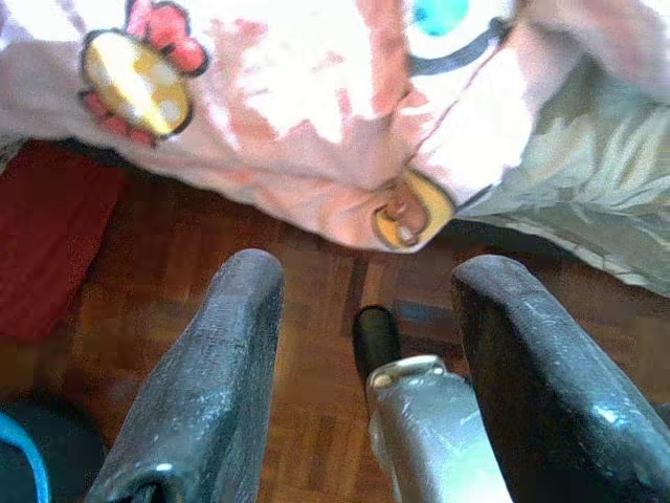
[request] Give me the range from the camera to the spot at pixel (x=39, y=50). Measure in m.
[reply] 0.262 m
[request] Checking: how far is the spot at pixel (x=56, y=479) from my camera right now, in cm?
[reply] 51.8 cm
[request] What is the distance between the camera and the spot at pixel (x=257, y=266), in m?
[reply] 0.090 m
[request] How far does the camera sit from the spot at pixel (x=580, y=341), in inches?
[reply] 2.5 in
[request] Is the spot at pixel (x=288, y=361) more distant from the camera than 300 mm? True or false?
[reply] True
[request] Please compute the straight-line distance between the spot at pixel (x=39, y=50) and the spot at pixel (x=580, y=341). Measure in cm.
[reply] 32.8 cm
